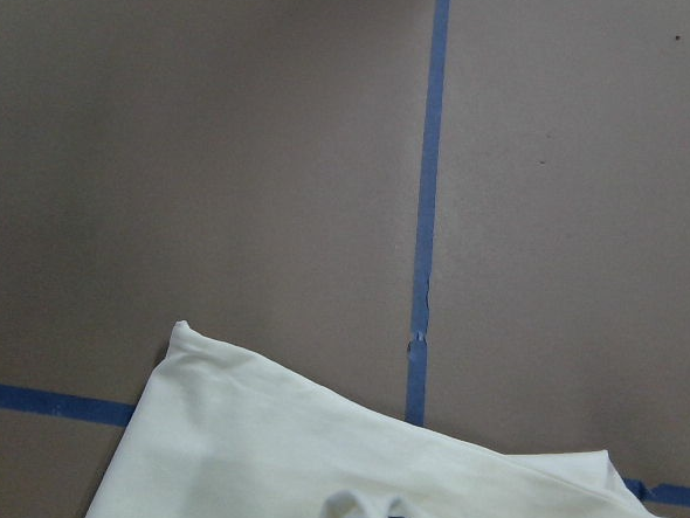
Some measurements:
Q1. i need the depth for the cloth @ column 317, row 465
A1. 10.1 inches.

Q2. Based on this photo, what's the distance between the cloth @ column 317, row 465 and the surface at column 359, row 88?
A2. 8.7 inches.

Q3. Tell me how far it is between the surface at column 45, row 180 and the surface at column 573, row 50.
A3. 13.8 inches.

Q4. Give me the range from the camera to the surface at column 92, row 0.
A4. 12.7 inches.

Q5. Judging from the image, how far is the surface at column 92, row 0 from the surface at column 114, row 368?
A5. 8.7 inches.

